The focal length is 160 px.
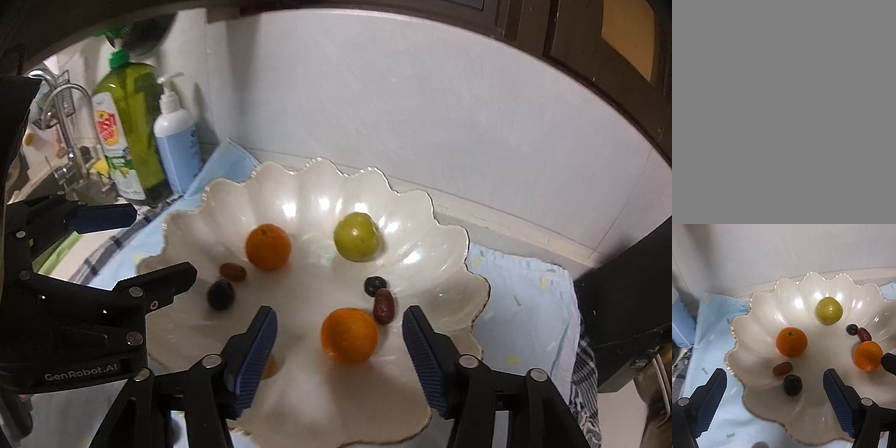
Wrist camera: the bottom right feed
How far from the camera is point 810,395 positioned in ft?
0.66

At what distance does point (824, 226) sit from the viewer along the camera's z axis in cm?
22.3

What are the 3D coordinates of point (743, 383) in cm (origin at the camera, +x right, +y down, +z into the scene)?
(-4.5, 5.4, 16.6)

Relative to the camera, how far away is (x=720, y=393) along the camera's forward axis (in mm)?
93

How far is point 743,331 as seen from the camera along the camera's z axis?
0.22 meters

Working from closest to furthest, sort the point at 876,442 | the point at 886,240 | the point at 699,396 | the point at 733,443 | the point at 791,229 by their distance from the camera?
the point at 876,442, the point at 699,396, the point at 733,443, the point at 791,229, the point at 886,240

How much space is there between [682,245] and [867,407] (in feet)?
1.01

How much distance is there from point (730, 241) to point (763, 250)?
0.06 meters

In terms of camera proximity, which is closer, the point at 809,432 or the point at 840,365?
the point at 809,432

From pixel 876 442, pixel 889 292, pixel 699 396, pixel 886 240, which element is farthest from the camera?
pixel 889 292

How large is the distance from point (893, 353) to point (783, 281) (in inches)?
9.01

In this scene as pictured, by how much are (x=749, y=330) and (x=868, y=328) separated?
205mm

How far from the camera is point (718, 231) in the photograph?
0.629ft

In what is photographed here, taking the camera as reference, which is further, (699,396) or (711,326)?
(711,326)

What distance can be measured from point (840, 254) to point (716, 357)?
312 millimetres

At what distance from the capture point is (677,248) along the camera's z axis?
0.617ft

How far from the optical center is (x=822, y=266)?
29.1 centimetres

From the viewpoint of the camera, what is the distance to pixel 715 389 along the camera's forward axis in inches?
3.40

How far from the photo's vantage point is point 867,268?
0.31 metres

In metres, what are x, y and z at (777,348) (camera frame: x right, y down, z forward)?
(-0.010, 0.021, 0.249)

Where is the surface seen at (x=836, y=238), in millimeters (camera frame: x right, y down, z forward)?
(103, -185, 245)

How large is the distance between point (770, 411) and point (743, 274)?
0.23 metres

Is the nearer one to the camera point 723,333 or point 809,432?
point 809,432
